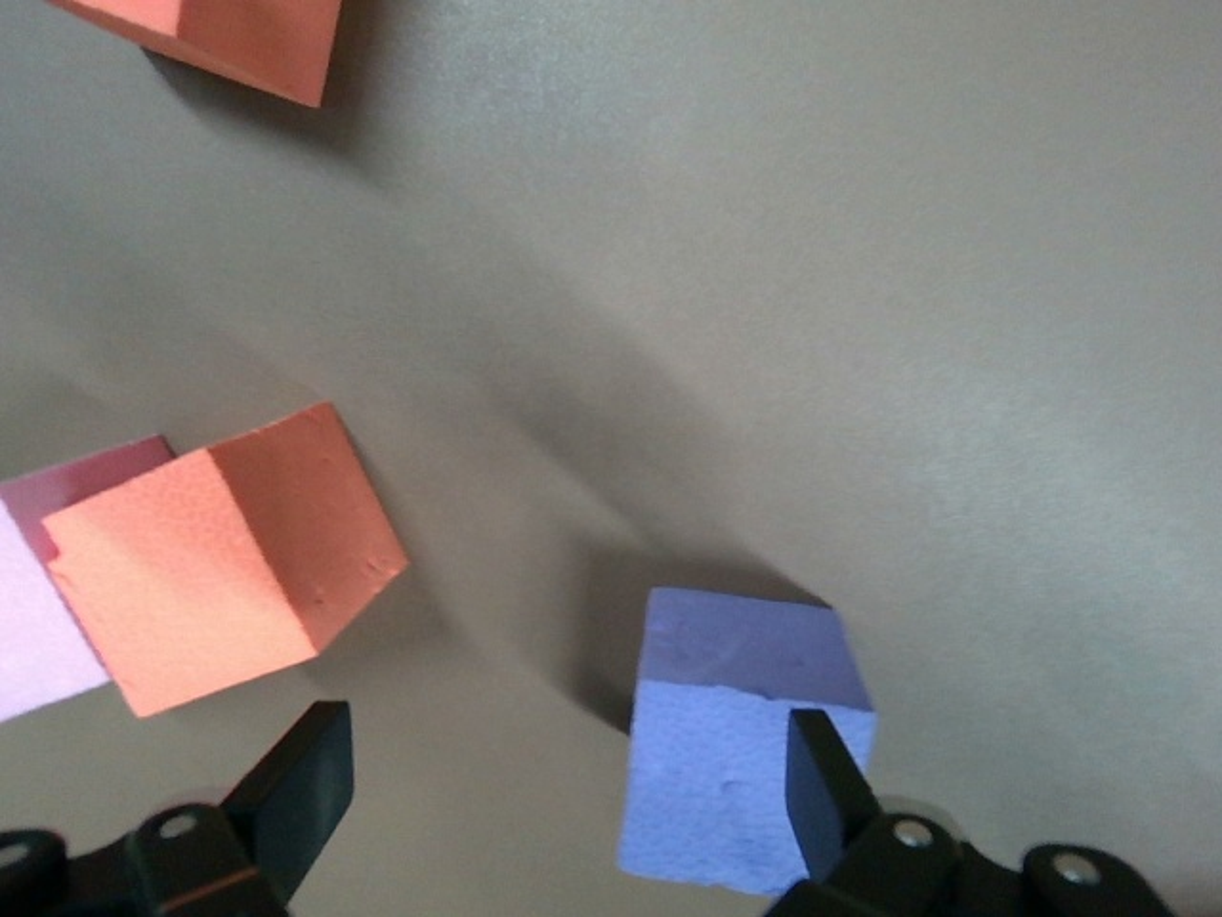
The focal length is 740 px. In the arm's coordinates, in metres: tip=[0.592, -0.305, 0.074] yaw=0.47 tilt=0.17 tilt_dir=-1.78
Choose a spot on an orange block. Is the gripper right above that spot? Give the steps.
Orange block: pixel (210, 572)
Going straight down, the gripper lands at: (611, 603)
Error right in the image ≈ -0.094 m
Error up in the image ≈ 0.032 m
Image right, in the arm's axes = (cos(yaw), sin(yaw)) = (cos(0.47), sin(0.47)) = (0.892, 0.453)
Image up, in the arm's axes = (-sin(yaw), cos(yaw)) = (-0.453, 0.892)
Move = error right × image right + error up × image up = -0.094 × (0.892, 0.453) + 0.032 × (-0.453, 0.892) = (-0.098, -0.014) m
Goal = tip + move = (0.592, -0.305) + (-0.098, -0.014) = (0.494, -0.319) m
Distance to move = √((-0.098)² + (-0.014)²) = 0.099 m
Lined up (within 0.02 m)? 0.099 ≥ 0.02, so no
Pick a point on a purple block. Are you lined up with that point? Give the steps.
Purple block: pixel (732, 663)
Going straight down, the gripper lands at: (611, 603)
Error right in the image ≈ 0.038 m
Error up in the image ≈ 0.003 m
Image right, in the arm's axes = (cos(yaw), sin(yaw)) = (cos(0.47), sin(0.47)) = (0.892, 0.453)
Image up, in the arm's axes = (-sin(yaw), cos(yaw)) = (-0.453, 0.892)
Move = error right × image right + error up × image up = 0.038 × (0.892, 0.453) + 0.003 × (-0.453, 0.892) = (0.033, 0.020) m
Goal = tip + move = (0.592, -0.305) + (0.033, 0.020) = (0.625, -0.285) m
Distance to move = √(0.033² + 0.020²) = 0.039 m
Lined up (within 0.02 m)? 0.039 ≥ 0.02, so no
